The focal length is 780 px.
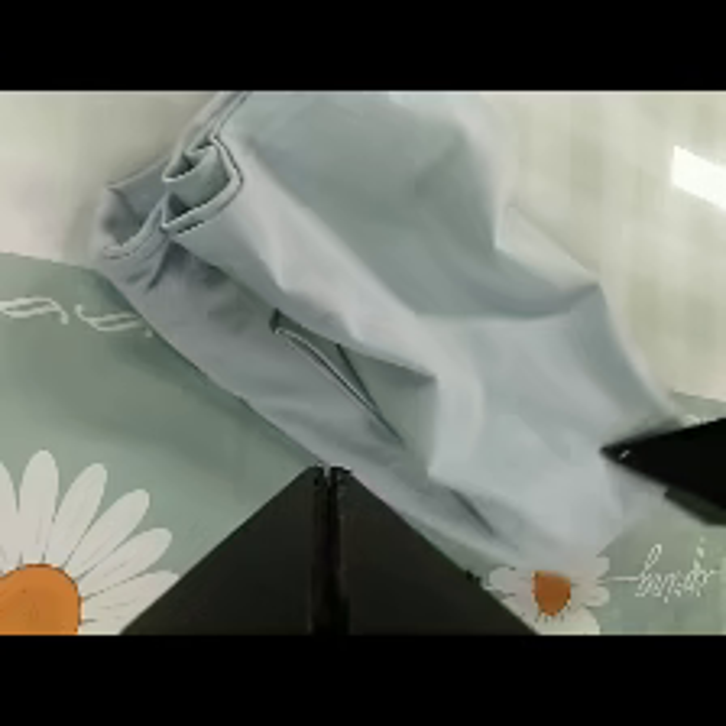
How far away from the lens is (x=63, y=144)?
300mm

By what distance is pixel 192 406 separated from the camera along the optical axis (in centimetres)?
33.1

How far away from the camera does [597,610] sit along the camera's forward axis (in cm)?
50.7

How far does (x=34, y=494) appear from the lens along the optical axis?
289 millimetres

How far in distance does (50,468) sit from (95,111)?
141mm

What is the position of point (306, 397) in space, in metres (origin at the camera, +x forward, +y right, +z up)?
(0.358, -0.015, -0.010)

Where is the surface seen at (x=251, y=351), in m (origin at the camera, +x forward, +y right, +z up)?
(0.343, -0.038, 0.011)

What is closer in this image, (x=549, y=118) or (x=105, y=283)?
(x=105, y=283)

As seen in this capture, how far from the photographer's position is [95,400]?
30.5 centimetres

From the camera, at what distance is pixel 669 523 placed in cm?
56.5

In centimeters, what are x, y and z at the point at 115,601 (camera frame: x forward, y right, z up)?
(30.6, -8.8, -8.9)

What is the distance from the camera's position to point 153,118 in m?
0.324

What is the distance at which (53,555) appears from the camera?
292 millimetres

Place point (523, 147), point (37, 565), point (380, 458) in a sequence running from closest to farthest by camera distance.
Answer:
1. point (37, 565)
2. point (380, 458)
3. point (523, 147)

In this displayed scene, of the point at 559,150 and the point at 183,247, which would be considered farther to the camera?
the point at 559,150

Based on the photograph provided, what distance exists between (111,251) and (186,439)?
3.27 inches

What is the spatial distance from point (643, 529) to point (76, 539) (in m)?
0.400

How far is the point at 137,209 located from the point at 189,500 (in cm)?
12.3

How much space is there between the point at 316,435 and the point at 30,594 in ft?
0.457

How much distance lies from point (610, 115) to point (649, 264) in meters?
0.108

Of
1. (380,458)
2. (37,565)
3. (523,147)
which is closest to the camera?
(37,565)

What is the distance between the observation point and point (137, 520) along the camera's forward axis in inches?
12.36

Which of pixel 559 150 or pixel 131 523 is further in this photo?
pixel 559 150
